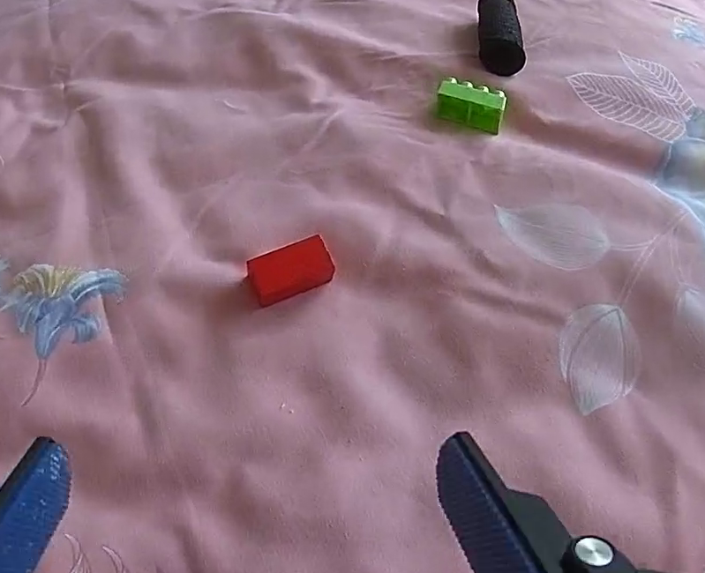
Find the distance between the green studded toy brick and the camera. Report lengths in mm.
325

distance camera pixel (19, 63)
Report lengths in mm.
421

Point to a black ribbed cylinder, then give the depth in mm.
(502, 32), 342 mm

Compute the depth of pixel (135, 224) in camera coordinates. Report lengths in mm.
296

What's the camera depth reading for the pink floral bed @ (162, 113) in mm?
353

